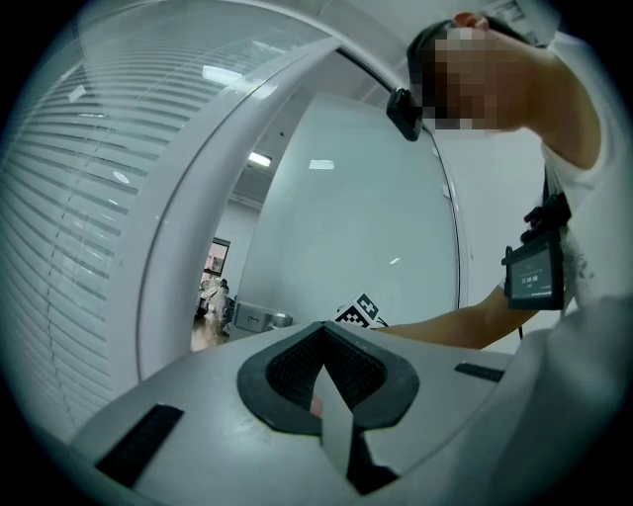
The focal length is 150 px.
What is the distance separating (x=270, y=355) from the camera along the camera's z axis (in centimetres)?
6.5

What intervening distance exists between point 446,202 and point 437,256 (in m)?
0.37

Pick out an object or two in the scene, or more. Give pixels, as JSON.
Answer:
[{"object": "door", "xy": [347, 236]}]

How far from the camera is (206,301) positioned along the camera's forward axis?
6.992ft

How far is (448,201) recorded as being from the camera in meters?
0.68

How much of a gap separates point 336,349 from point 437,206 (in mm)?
901

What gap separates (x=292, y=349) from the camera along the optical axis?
0.244ft

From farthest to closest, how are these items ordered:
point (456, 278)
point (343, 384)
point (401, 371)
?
1. point (456, 278)
2. point (343, 384)
3. point (401, 371)

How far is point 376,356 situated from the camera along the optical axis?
0.06m

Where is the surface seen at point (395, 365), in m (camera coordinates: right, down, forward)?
(0.036, 0.054, 0.056)

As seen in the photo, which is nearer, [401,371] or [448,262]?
[401,371]

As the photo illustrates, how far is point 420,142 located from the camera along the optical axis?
0.78 meters

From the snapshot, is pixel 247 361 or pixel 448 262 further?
pixel 448 262

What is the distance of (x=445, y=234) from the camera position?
2.059ft

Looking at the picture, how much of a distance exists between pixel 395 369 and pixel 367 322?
247mm

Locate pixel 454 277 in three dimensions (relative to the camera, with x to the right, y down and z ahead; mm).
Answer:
(668, 124, 577)

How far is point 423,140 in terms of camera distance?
0.80 metres
